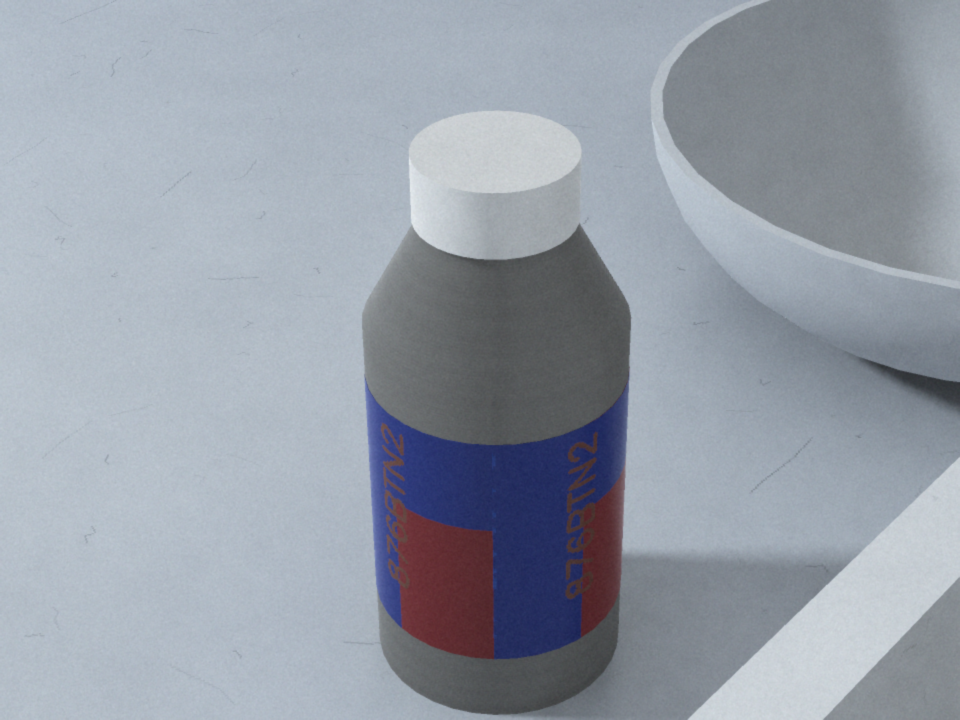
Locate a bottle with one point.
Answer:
(497, 423)

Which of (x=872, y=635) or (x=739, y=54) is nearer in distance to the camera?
(x=872, y=635)

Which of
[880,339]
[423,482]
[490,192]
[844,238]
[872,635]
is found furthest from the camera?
[844,238]

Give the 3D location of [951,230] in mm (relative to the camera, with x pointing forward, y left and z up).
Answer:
(511, -128, 35)

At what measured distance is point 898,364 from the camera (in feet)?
1.419

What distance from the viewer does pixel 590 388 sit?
1.089ft

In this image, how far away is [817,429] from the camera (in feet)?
1.458

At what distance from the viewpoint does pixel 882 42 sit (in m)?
0.537

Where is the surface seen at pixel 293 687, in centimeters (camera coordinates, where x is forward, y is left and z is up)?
(37.6, 3.7, -6.6)

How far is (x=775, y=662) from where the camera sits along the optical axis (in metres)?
0.209

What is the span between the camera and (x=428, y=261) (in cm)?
32.7

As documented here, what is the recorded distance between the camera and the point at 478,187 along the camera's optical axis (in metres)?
0.315

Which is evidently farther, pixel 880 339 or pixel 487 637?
pixel 880 339

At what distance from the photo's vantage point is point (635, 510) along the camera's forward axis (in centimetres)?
42.0

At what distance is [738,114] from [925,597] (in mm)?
314

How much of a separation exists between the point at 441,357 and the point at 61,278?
208 mm

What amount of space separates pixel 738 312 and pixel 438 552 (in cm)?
16.4
